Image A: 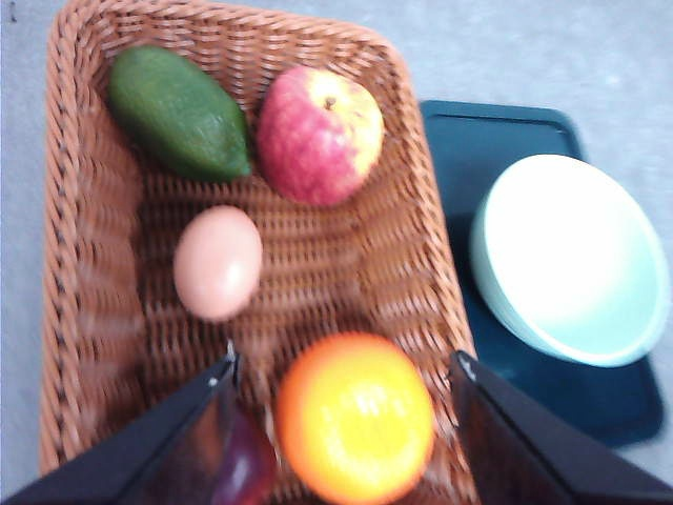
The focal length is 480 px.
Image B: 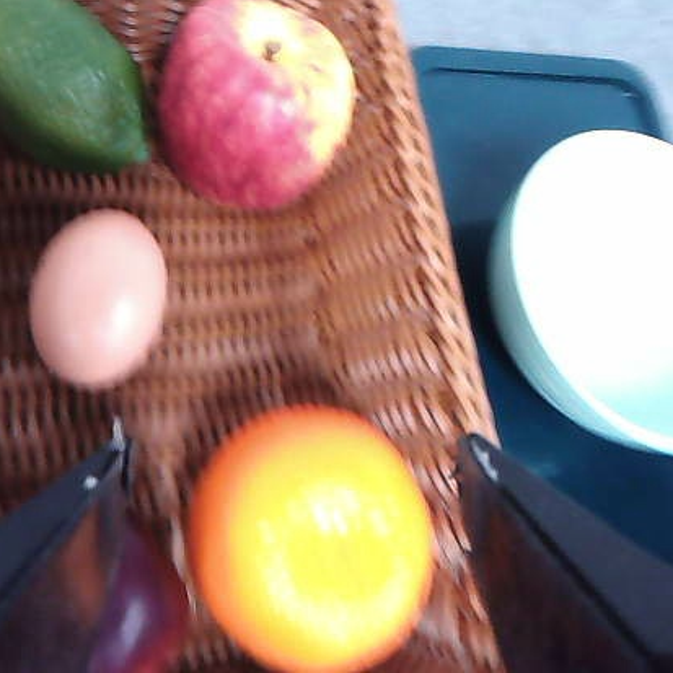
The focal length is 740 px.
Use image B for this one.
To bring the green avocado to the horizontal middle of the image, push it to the right.
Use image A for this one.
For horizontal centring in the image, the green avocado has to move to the right.
